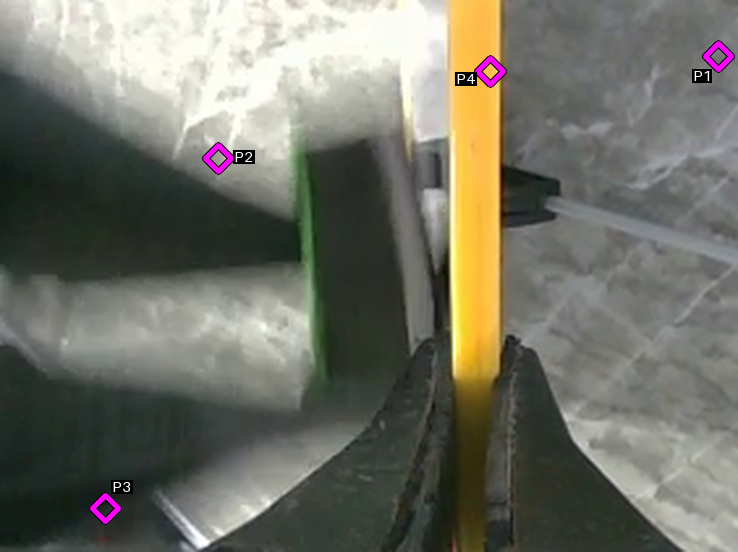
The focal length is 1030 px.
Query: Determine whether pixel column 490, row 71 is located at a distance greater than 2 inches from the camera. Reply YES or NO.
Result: YES.
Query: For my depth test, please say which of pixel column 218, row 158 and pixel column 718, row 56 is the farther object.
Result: pixel column 218, row 158
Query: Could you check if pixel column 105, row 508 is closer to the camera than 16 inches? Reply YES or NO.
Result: YES.
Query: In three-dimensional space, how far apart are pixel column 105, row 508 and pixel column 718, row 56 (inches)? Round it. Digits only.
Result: 7
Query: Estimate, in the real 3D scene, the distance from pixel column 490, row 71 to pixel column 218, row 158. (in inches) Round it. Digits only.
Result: 14
